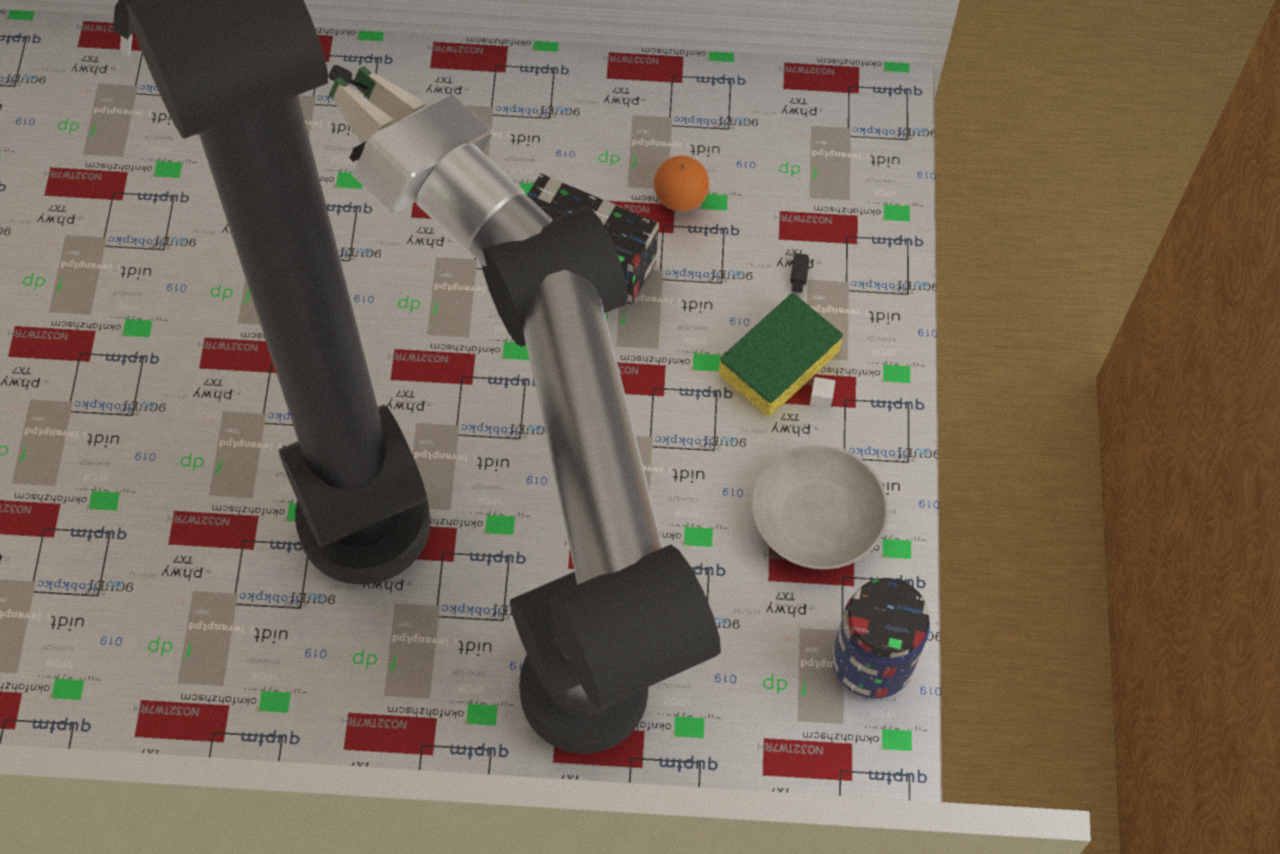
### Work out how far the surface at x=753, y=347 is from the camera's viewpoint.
It's roughly 2.10 meters from the lens.

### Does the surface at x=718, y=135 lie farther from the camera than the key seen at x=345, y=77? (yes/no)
yes

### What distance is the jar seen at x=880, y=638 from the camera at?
Maybe 1.86 meters.

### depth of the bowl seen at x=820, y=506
About 2.05 meters from the camera.

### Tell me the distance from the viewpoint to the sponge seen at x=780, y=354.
About 2.09 meters.

